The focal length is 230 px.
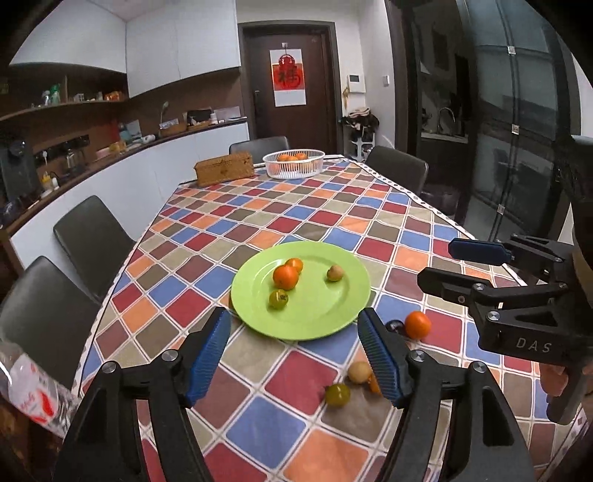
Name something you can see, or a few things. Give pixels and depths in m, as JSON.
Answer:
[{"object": "tan fruit", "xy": [358, 372], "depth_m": 0.222}, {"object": "green plate", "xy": [318, 318], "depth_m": 0.306}, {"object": "wicker box", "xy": [225, 168], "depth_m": 0.896}, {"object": "small brown fruit", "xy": [334, 273], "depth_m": 0.361}, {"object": "small green fruit", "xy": [278, 299], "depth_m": 0.321}]

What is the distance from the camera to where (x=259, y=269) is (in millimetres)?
400

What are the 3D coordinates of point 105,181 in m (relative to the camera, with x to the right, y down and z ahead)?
(-1.091, -0.405, 0.932)

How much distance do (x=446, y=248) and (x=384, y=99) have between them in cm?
193.0

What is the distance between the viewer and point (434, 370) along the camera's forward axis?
0.212ft

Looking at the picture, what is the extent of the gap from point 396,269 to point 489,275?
0.716 feet

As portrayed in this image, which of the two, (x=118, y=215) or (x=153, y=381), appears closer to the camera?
(x=153, y=381)

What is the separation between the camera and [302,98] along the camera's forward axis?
6.649 feet

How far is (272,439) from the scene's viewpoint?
182 mm

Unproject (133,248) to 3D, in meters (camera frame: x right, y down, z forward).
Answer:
(-0.458, -0.011, 0.537)

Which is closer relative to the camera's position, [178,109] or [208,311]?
[208,311]

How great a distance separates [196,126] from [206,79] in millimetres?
502

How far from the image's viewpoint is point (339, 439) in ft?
0.577

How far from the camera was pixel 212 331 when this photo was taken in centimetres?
9.5

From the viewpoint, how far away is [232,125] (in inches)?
66.00

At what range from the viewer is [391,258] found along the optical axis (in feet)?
1.357

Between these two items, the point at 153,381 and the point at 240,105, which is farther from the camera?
the point at 240,105

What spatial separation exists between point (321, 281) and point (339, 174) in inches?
24.59
